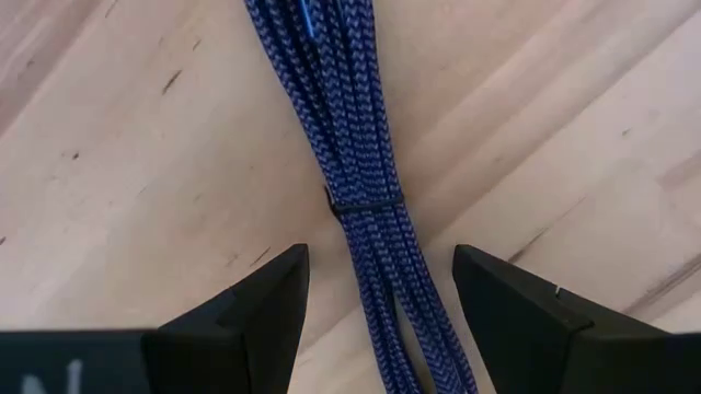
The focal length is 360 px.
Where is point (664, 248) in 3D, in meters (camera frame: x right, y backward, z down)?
(0.093, -0.105, 0.015)

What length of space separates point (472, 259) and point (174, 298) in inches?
3.55

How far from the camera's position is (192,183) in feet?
0.33

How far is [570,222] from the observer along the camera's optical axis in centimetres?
10.3

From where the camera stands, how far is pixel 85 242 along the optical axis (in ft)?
0.35

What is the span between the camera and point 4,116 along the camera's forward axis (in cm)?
9.6

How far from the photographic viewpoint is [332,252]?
0.11 metres

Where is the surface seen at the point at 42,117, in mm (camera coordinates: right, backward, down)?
(-86, -96, -23)

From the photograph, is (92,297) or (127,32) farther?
(92,297)

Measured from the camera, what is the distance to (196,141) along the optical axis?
0.321 feet

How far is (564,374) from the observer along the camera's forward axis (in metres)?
0.06

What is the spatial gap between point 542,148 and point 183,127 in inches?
3.90

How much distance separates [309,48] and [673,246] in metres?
0.12

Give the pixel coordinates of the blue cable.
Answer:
[362, 164]

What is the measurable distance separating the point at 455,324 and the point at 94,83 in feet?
0.41

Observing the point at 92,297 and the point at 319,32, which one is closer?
the point at 319,32

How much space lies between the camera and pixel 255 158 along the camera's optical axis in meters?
0.10
